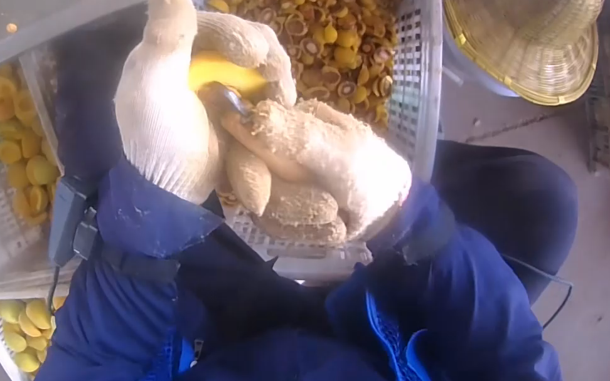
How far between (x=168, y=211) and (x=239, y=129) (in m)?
0.070

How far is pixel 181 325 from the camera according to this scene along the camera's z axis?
0.413 m

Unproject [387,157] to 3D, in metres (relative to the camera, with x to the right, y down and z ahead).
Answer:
(0.060, -0.023, 0.273)

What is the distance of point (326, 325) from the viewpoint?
374mm

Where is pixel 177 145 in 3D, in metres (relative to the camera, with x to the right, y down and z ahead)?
(-0.073, -0.026, 0.214)

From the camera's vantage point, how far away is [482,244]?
31.1 cm

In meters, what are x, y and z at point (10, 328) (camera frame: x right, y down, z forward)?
(-0.588, 0.314, 0.600)

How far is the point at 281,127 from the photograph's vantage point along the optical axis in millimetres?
227

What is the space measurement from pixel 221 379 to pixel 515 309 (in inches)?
10.05

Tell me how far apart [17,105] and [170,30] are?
70.4 cm

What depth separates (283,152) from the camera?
0.233m

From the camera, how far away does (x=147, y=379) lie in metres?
0.276

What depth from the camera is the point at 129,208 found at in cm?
22.9

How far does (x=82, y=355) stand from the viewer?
0.859 ft

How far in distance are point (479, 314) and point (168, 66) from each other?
0.298m

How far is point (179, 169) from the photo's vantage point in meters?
0.223

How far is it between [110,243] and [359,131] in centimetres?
18.6
